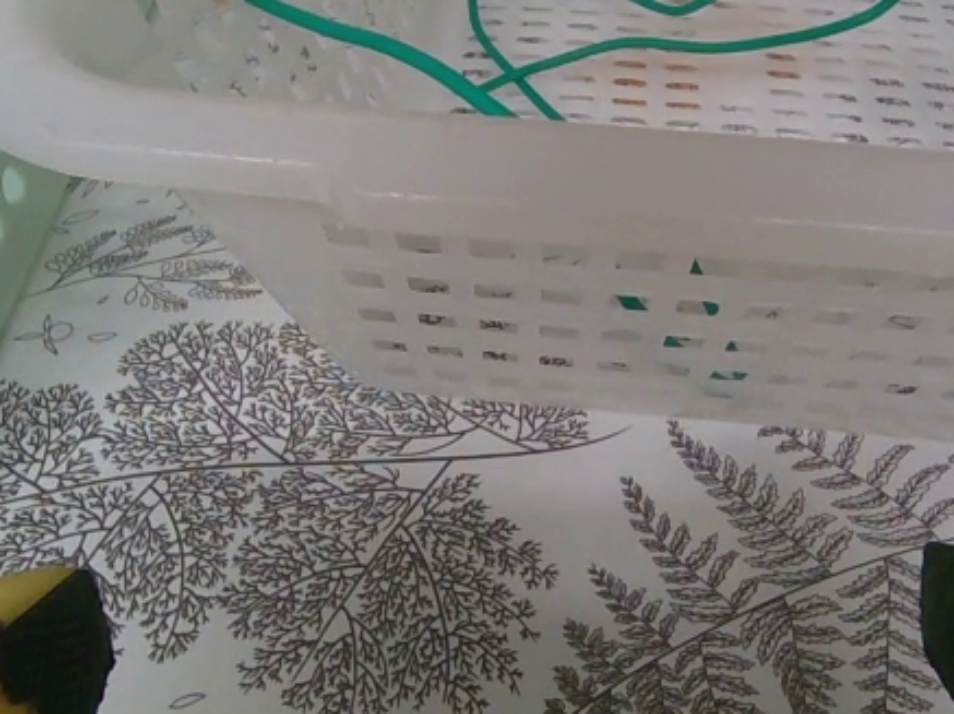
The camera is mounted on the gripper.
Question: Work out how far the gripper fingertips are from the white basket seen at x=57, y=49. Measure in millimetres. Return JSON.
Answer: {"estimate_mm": 87}

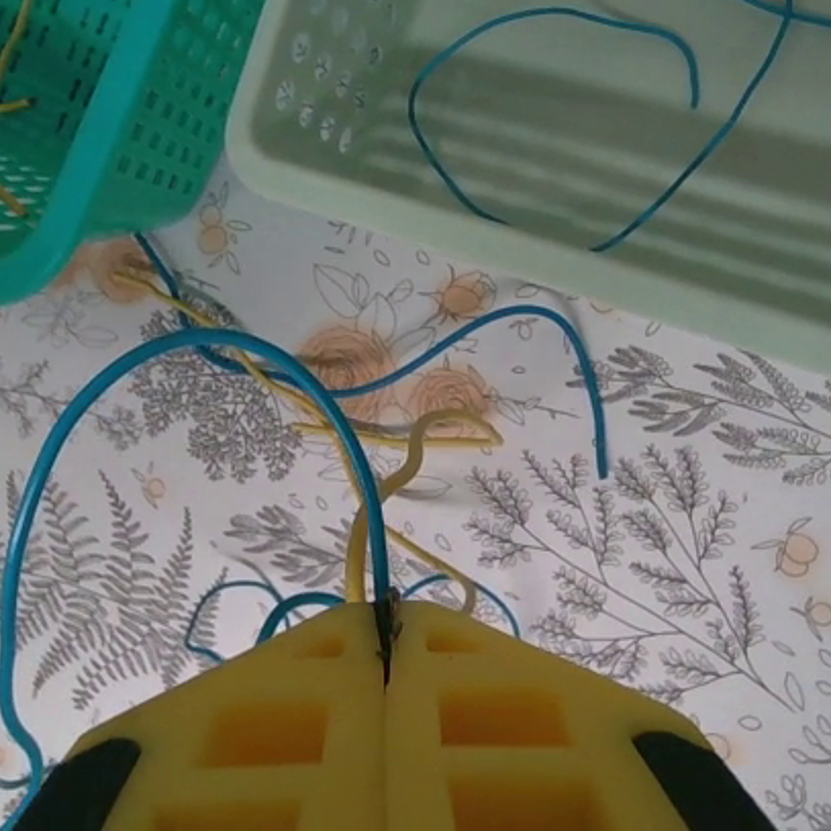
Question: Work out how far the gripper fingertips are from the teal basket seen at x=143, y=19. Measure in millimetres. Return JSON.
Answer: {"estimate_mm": 175}

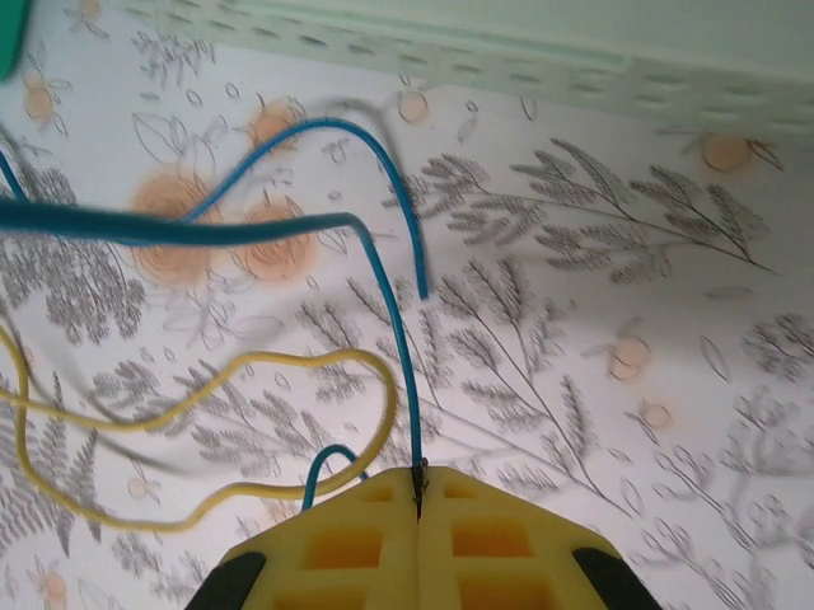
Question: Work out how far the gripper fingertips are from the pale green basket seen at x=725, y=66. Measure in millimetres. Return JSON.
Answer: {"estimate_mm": 95}

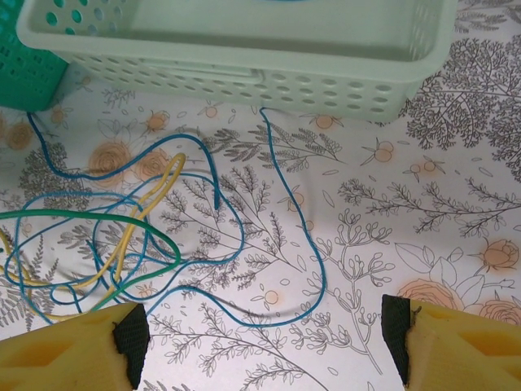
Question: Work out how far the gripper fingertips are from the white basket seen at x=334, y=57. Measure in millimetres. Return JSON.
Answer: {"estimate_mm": 120}

